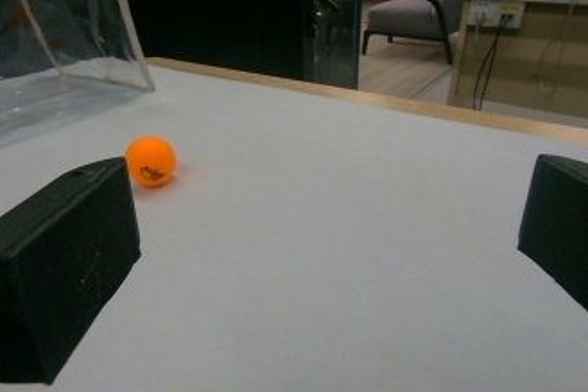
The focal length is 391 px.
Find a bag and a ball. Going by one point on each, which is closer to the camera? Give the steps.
Bag: pixel (20, 61), depth ≈ 49.5 cm
Ball: pixel (151, 160), depth ≈ 30.2 cm
Depths: 30.2 < 49.5
Closer: ball
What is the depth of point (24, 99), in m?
0.506
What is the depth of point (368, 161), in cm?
34.1
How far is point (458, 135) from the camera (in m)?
0.380
